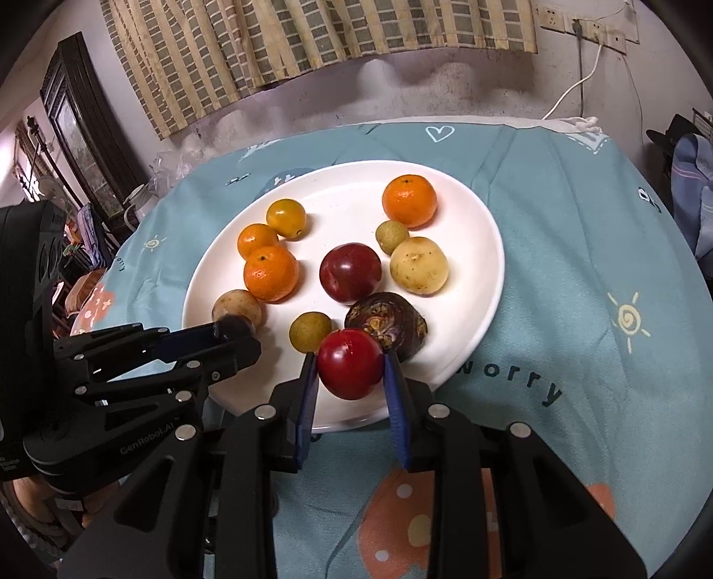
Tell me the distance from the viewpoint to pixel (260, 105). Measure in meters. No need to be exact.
Around 0.81 meters.
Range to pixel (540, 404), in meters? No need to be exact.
Somewhere near 0.12 meters.
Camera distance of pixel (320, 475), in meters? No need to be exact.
Estimated at 0.13 meters.
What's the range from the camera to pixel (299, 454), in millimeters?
Maybe 67 millimeters.
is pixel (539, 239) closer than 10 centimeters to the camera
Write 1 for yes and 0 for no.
0
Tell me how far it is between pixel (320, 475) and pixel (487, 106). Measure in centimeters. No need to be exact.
I'd say 98 centimeters.
